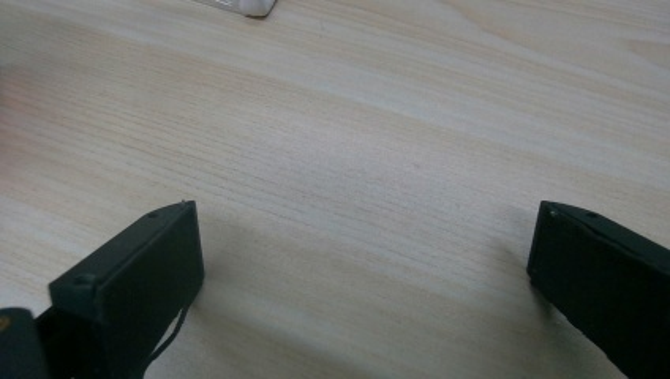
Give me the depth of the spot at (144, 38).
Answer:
~13.9 centimetres
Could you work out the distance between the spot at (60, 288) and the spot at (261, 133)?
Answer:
~7.7 centimetres
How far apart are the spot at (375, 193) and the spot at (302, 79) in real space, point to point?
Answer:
~5.3 centimetres
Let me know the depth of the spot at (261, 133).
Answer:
~11.9 centimetres
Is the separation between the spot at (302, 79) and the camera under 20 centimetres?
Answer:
yep
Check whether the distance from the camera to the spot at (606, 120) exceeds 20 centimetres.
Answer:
nope
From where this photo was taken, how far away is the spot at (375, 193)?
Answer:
~10.9 centimetres
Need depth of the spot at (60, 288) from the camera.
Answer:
~5.1 centimetres
